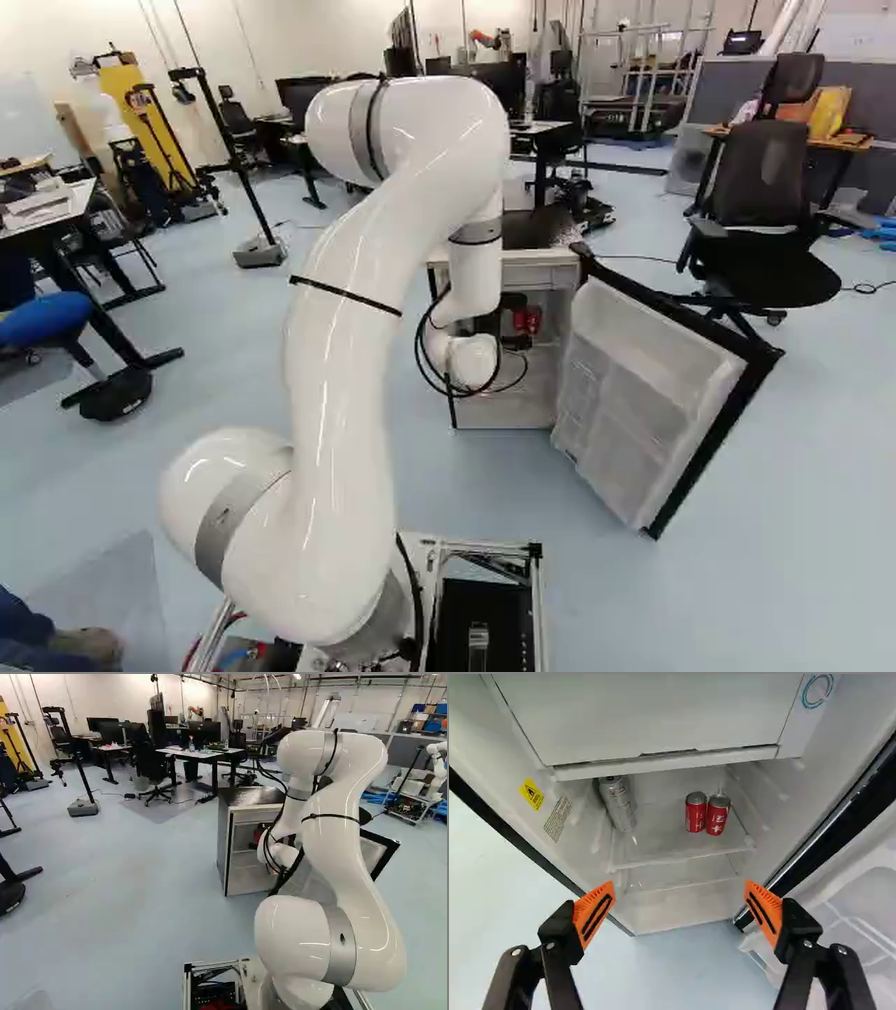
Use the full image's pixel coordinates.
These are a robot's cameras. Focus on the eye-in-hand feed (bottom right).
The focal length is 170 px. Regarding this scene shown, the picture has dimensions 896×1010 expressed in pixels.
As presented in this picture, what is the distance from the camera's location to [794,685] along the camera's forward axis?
19.1cm

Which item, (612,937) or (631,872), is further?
(612,937)

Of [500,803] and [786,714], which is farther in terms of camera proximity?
[786,714]

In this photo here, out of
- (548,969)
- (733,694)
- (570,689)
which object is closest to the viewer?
(548,969)

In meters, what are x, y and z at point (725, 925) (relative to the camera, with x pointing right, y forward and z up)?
(0.200, 0.711, -0.328)

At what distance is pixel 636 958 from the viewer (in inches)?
25.18

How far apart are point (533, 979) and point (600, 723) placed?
0.243 m

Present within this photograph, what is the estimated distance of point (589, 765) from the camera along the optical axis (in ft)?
0.753

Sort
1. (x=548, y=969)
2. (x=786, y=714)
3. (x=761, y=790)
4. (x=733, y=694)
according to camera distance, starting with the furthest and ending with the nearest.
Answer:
(x=761, y=790)
(x=786, y=714)
(x=733, y=694)
(x=548, y=969)

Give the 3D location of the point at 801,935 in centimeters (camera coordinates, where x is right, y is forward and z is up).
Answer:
(8.2, 11.1, -5.9)

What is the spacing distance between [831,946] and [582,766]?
0.318 metres

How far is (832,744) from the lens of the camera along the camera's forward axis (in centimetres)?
21.8

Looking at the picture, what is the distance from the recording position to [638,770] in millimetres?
245

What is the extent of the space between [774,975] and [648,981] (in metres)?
0.461

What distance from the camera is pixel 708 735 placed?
8.66 inches

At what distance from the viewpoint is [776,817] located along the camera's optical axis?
13.90 inches

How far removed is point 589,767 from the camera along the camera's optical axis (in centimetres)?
22.9

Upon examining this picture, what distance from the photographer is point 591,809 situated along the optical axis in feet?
1.182

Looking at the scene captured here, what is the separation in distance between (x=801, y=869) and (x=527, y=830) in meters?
0.448

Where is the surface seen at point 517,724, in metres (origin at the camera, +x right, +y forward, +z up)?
(-0.177, 0.176, 0.136)

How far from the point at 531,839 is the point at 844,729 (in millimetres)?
417

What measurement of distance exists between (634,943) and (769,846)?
61.9 centimetres

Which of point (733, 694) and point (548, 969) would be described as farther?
point (733, 694)
